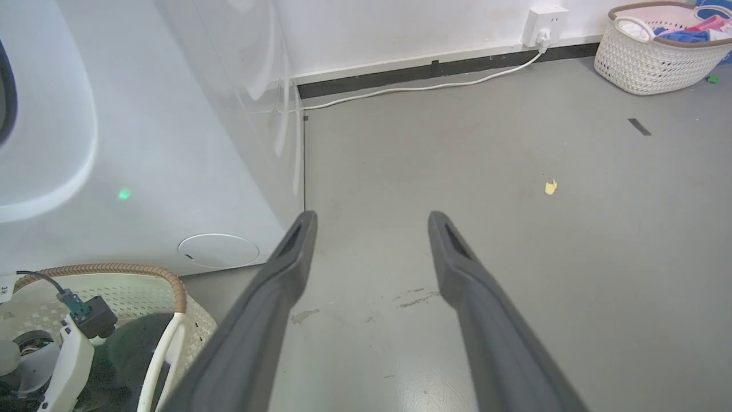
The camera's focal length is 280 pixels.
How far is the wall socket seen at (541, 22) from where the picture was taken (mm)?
720 mm
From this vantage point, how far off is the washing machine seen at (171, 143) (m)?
0.265 m
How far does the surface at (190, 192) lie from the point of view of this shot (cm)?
31.8 cm
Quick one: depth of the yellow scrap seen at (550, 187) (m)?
0.567 m
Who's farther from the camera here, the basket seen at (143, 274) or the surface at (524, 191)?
the surface at (524, 191)
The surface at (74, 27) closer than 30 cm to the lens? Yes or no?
yes
